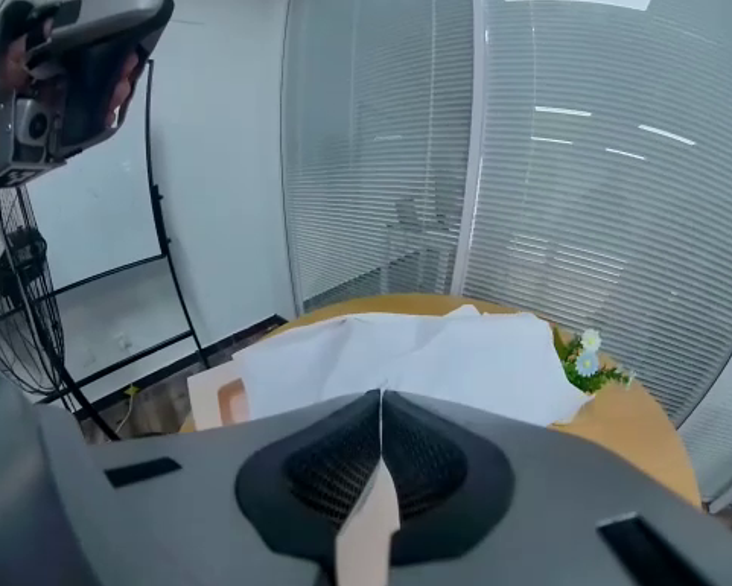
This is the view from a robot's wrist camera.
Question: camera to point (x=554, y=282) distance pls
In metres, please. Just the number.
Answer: 0.615

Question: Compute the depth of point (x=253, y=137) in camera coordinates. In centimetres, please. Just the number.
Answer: 121.8

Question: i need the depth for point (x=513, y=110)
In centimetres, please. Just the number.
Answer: 50.6

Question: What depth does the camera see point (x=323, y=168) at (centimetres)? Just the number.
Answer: 105.8

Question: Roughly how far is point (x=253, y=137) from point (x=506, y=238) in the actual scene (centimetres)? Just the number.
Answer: 154.7

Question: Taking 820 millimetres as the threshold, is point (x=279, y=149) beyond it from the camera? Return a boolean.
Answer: True

